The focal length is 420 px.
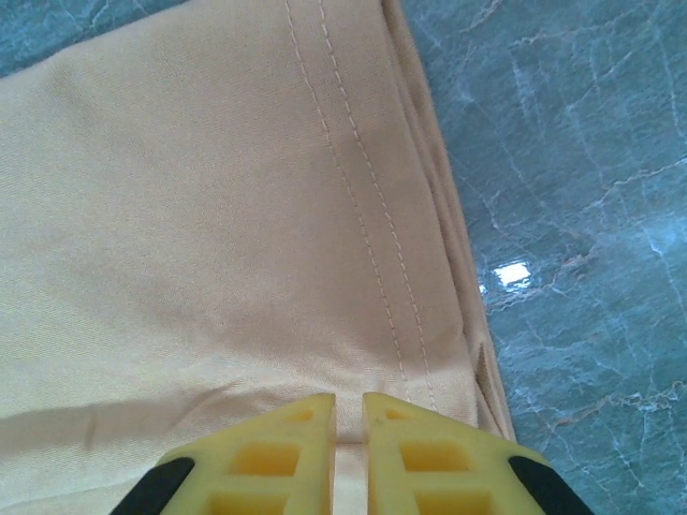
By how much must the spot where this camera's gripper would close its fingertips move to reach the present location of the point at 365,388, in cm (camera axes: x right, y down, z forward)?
(0.5, 0.3, 2.6)

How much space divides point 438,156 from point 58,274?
107 millimetres

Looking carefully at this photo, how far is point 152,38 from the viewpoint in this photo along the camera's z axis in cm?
9.5

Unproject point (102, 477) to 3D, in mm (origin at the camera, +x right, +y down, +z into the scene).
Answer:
(-80, 73, 135)

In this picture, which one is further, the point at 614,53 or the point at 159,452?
the point at 159,452

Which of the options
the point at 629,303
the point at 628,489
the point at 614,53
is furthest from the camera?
the point at 628,489

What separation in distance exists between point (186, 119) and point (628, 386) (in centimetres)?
14.2

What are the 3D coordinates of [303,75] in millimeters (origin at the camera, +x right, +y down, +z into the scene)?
(-10, -41, 97)

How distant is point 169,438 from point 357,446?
5.9cm

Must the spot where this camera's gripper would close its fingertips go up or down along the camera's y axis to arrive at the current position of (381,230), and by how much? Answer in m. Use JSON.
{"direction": "up", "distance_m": 0.041}

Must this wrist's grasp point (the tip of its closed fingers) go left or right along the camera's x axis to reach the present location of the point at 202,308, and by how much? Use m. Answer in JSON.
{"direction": "left", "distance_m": 0.040}

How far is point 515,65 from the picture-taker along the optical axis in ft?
0.31

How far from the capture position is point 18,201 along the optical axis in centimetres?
10.9

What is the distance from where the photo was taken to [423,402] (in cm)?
11.9

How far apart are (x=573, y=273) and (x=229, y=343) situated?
0.10 metres

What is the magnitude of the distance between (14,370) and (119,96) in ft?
0.30

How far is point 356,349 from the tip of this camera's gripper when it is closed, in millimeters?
25

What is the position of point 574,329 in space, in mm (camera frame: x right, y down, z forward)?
(63, 21, 116)

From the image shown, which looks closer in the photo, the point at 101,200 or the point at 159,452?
the point at 101,200

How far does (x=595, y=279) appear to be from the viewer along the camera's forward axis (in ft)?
0.36

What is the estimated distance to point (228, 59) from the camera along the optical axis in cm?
9.6

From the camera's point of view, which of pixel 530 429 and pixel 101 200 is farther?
pixel 530 429

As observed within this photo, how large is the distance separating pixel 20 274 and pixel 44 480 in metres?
0.07

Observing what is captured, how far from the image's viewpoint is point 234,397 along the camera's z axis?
0.12 metres

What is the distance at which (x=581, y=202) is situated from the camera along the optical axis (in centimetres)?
10.4

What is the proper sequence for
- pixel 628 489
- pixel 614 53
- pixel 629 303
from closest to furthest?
pixel 614 53 → pixel 629 303 → pixel 628 489

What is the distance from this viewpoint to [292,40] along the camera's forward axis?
94mm
